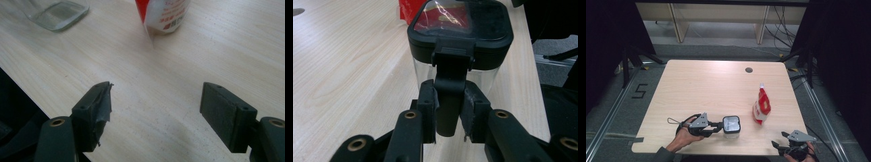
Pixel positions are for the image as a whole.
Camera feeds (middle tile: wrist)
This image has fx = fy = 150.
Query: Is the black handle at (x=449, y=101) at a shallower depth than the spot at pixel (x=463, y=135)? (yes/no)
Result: Yes.
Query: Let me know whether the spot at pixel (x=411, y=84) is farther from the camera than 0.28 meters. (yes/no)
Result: No.
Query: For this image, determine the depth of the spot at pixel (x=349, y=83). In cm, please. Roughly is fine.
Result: Close to 19 centimeters.
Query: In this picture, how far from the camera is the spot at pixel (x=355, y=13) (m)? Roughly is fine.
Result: Somewhere near 0.33 meters.
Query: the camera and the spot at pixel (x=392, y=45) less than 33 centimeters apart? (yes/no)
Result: Yes.
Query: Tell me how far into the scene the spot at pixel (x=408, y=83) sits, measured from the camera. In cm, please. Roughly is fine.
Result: Roughly 19 centimeters.
